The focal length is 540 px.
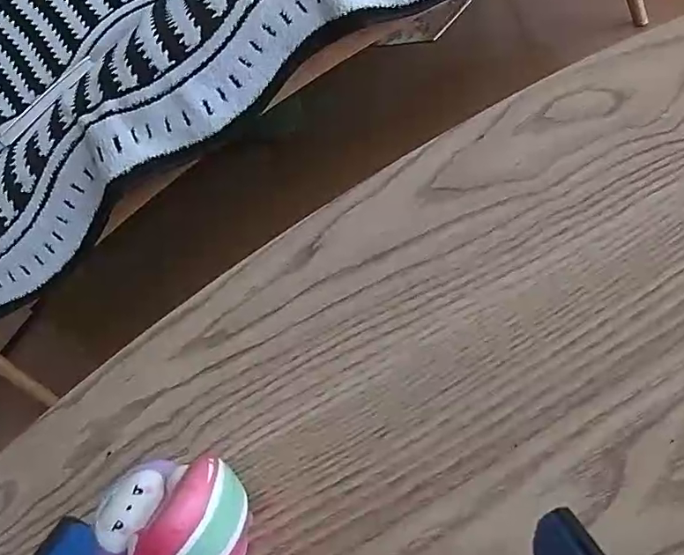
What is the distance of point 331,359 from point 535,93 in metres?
0.17

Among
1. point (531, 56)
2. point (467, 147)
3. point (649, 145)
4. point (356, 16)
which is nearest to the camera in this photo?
point (649, 145)

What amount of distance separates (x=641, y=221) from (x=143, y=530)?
21.4 cm

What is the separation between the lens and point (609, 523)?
13.0 cm

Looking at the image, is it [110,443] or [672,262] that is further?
[110,443]

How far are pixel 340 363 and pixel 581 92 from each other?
182 millimetres

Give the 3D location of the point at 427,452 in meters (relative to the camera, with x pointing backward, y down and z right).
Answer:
(-0.174, 0.058, 0.029)

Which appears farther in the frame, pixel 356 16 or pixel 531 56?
pixel 531 56

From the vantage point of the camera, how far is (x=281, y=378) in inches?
8.95

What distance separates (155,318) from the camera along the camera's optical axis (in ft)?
3.77

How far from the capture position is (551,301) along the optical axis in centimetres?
18.6

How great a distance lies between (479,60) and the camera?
1.17m

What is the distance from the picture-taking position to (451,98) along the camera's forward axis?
1.12m

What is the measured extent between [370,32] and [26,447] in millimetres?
764

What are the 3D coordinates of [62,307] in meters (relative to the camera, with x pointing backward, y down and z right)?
(-1.440, 0.062, -0.816)

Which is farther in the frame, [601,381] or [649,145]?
[649,145]

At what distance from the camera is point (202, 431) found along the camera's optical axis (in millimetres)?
232

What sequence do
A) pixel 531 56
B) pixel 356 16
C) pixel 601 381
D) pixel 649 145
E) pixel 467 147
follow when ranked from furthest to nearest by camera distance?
pixel 531 56, pixel 356 16, pixel 467 147, pixel 649 145, pixel 601 381

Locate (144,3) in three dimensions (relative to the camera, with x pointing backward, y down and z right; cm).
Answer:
(-107.4, -64.7, -43.1)

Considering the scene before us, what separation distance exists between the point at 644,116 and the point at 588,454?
162 mm

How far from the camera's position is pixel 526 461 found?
0.15m

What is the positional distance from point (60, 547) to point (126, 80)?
826 mm

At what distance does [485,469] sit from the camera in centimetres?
16.0
